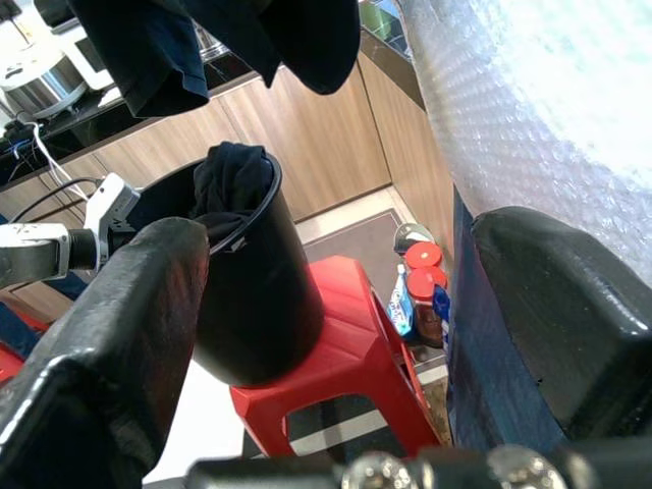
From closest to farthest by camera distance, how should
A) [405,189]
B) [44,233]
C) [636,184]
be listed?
[636,184]
[44,233]
[405,189]

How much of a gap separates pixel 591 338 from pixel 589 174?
9.9 cm

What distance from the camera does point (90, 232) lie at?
425 mm

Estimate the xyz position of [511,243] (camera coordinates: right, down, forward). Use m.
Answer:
(0.038, 0.001, 0.081)

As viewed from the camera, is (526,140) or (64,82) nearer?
(526,140)

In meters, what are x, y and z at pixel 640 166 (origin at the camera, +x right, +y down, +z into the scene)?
(0.090, -0.020, 0.115)

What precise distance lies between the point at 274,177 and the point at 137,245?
47.1cm

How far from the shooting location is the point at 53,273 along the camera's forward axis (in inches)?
16.25

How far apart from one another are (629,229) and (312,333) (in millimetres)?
534

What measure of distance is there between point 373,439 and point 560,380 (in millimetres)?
950

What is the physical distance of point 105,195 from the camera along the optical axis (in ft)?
1.431

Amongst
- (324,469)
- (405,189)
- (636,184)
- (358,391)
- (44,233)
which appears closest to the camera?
(324,469)

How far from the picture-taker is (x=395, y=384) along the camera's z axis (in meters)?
0.606

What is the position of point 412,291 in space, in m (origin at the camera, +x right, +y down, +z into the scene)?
(0.234, 0.142, 1.084)

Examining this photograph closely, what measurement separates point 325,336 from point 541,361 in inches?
23.56

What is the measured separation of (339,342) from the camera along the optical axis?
0.642 meters

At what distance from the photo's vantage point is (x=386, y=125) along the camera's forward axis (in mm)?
1238

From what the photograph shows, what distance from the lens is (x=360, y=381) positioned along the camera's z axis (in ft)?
1.965

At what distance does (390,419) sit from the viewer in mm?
628

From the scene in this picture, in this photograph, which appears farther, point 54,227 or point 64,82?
point 64,82

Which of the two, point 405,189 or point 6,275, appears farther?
point 405,189

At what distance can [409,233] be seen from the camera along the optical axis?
1.318m

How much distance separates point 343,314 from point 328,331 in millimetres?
42
